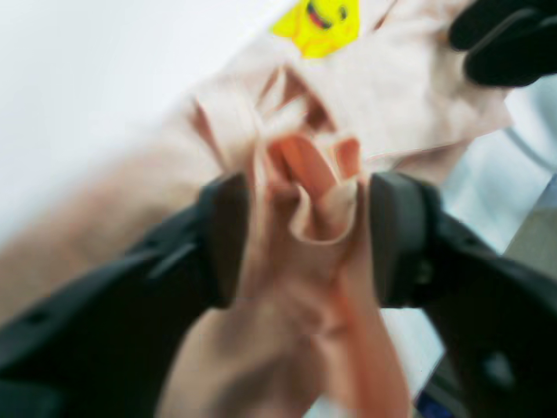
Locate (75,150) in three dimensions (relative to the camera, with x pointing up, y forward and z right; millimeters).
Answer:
(34, 197, -116)

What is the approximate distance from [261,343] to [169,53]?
184 millimetres

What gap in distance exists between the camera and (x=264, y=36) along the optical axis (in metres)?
0.21

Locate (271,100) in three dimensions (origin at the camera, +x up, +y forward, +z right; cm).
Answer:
(6.9, 20.3, -0.3)

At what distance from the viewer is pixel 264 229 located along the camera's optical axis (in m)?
0.19

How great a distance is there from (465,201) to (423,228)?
192 mm

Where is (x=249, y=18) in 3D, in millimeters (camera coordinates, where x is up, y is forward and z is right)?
(124, 210, -18)

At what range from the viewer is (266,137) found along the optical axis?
195 millimetres

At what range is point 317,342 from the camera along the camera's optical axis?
0.604 ft

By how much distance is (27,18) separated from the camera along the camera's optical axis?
19.7 centimetres

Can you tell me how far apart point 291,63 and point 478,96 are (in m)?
0.14

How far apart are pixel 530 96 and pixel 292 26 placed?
0.707 feet

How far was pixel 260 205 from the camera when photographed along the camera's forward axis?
19.2cm

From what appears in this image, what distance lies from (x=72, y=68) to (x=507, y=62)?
25.3 centimetres

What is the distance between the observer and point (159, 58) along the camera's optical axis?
0.667 feet

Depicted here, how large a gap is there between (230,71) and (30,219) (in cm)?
14.4

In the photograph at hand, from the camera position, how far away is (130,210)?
18.5cm

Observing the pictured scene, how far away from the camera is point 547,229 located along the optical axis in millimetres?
1231
